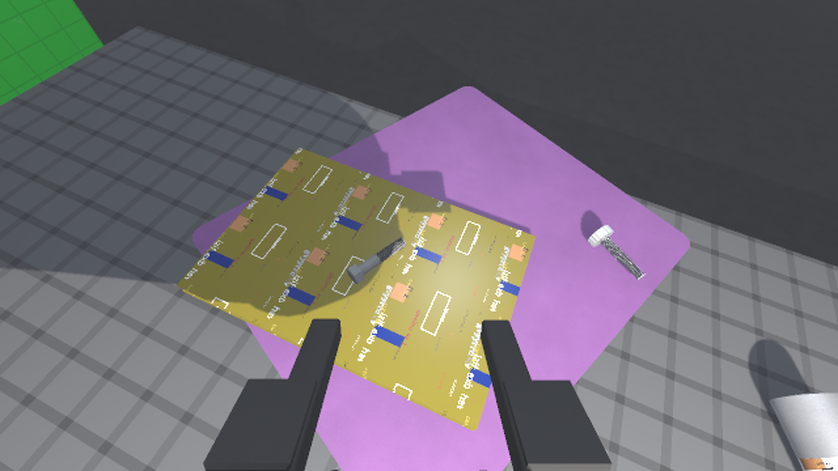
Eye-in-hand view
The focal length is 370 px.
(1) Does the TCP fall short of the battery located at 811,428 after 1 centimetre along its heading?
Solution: yes
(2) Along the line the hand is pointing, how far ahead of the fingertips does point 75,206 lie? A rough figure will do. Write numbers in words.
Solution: fifteen centimetres
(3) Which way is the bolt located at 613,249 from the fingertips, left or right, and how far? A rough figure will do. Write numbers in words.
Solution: right fifteen centimetres
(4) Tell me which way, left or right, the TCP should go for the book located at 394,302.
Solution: left
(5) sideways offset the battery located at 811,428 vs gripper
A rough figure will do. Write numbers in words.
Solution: right twenty-three centimetres
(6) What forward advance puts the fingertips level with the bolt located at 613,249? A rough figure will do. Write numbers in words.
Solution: thirteen centimetres
